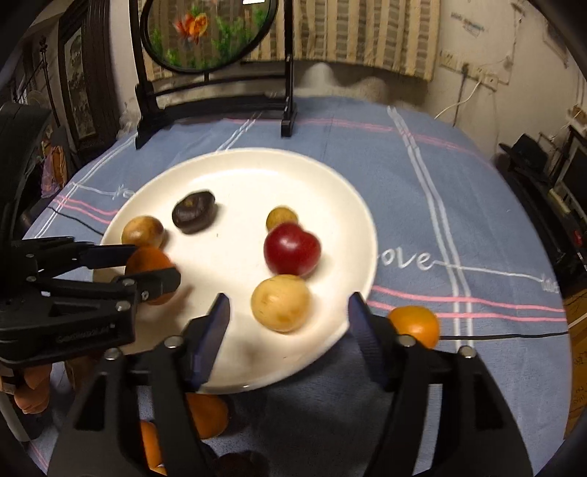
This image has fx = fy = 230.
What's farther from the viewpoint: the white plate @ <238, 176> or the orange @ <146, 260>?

white plate

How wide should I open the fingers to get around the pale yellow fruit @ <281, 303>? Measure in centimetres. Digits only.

3.9

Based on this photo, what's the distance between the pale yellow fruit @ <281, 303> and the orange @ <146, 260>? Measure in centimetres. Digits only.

10.7

